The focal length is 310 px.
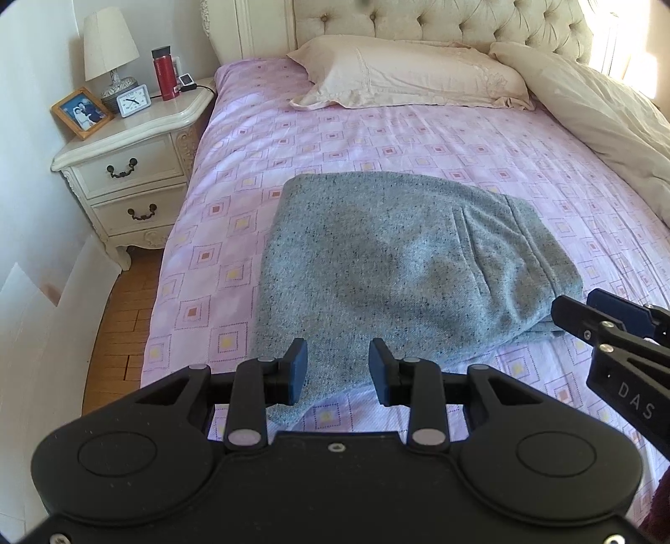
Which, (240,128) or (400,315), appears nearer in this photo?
(400,315)

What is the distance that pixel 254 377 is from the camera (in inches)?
3.42

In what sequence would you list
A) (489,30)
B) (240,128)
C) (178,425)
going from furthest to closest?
(489,30) → (240,128) → (178,425)

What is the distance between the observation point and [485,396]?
0.073 meters

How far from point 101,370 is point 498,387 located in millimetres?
1142

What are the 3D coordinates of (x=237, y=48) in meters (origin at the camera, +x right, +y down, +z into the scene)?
(-0.324, -0.716, 0.767)

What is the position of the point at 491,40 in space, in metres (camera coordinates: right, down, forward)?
(0.555, -0.849, 0.800)

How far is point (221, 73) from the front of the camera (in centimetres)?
78.3

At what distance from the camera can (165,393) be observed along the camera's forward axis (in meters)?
0.075

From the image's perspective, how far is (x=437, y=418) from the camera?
0.216ft

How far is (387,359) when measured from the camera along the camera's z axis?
0.356ft

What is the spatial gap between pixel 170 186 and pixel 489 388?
37.51 inches

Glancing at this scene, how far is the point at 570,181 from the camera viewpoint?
0.417m

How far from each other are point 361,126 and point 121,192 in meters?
0.768

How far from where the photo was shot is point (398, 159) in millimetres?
428

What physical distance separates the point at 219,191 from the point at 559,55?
140.0 centimetres

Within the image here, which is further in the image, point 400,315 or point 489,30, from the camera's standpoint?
point 489,30

